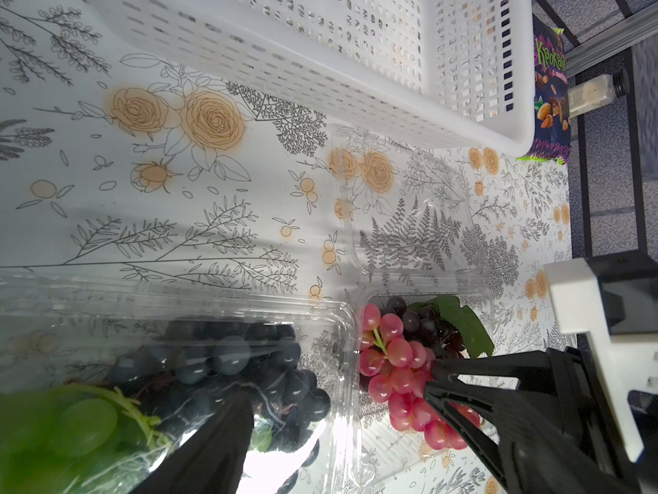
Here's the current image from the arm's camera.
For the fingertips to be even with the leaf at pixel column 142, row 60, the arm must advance 14.7 cm.
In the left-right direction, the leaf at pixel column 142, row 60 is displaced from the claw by 14.6 cm to the left.
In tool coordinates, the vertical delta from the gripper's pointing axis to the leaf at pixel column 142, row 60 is 10.7 cm up.
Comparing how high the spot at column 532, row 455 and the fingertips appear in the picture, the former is lower.
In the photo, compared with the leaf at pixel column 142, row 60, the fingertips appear lower.
